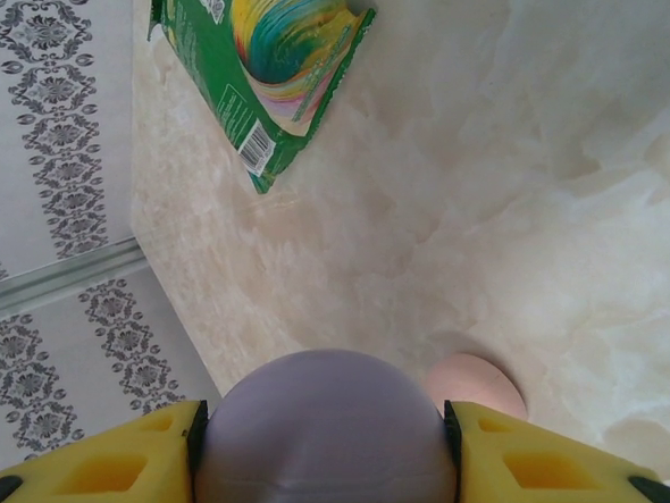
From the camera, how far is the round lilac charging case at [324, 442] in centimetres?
7.2 centimetres.
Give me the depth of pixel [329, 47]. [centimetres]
18.6 centimetres.
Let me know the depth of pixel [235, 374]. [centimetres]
51.8 centimetres.
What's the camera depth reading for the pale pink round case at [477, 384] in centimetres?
19.1 centimetres.
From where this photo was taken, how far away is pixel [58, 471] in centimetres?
6.3 centimetres.
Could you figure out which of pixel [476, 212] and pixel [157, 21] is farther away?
Pixel [157, 21].
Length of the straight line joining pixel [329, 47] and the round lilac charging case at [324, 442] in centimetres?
16.2 centimetres.
